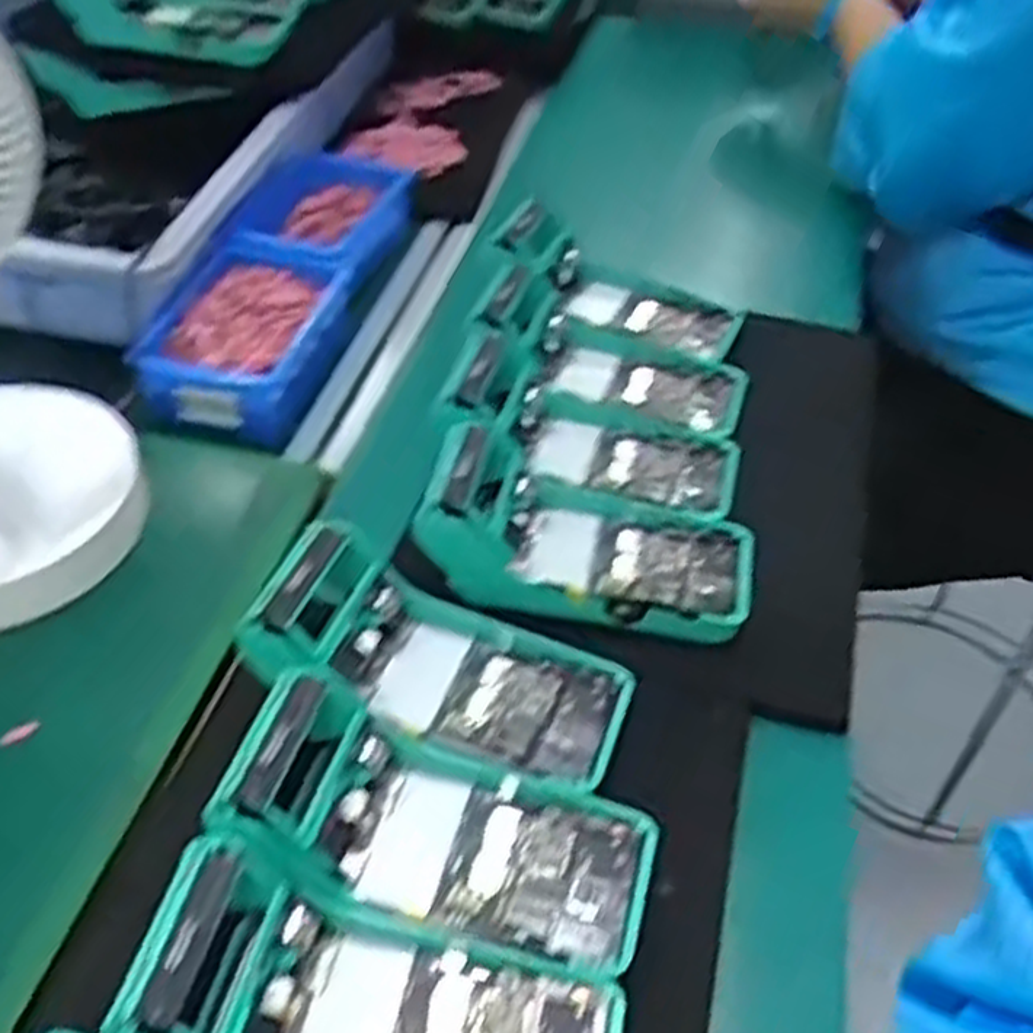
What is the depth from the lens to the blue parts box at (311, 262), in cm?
73.7
